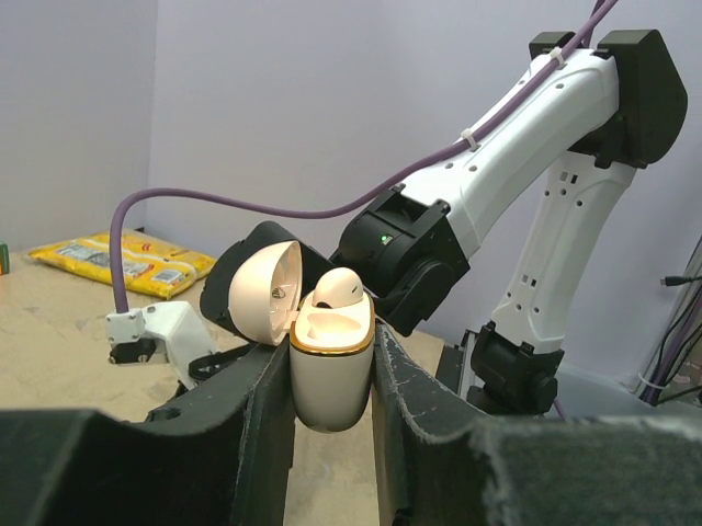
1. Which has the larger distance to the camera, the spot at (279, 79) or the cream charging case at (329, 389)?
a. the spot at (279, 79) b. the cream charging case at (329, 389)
a
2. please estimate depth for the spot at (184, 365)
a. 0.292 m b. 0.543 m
a
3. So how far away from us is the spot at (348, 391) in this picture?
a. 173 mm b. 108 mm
b
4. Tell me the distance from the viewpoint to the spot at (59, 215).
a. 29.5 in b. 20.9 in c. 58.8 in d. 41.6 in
a
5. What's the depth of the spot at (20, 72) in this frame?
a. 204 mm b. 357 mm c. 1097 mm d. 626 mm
d
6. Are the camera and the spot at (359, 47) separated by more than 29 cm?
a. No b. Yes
b
